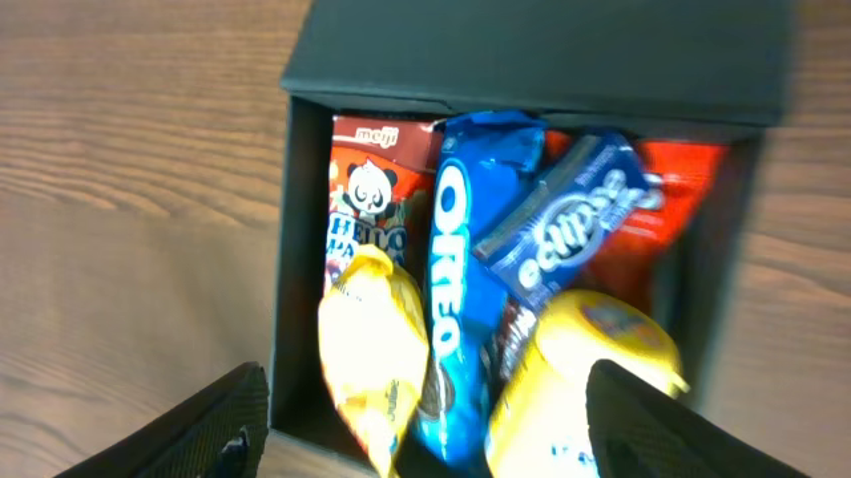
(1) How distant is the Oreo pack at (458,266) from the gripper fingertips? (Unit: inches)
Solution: Straight-line range from the fingertips to the Oreo pack at (458,266): 3.9in.
